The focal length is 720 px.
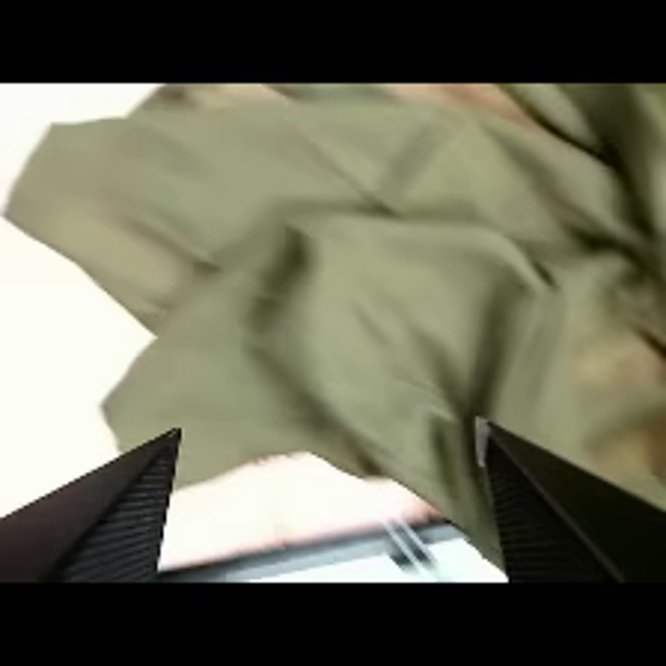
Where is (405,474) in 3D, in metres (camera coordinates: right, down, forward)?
(0.055, 0.075, 0.415)

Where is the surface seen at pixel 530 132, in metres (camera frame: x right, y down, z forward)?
(0.128, -0.124, 0.414)

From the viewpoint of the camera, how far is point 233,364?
0.393m

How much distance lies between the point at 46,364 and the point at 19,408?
0.028 m

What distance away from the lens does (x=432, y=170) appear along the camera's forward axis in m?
0.407

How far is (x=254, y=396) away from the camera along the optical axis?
39.9cm

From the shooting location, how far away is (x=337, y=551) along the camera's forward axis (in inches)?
17.02

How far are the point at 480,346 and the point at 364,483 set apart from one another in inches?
4.22

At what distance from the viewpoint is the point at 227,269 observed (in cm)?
38.3

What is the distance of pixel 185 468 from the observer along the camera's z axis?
1.308ft

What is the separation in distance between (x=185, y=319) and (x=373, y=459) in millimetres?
135

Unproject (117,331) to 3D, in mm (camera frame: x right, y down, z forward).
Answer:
(-103, -7, 382)

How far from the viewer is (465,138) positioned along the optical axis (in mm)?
407

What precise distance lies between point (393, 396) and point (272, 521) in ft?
0.336

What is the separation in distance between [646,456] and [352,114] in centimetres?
28.9

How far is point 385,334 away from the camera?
1.329 ft

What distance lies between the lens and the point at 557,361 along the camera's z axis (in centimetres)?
43.0

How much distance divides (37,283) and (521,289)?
0.879 ft
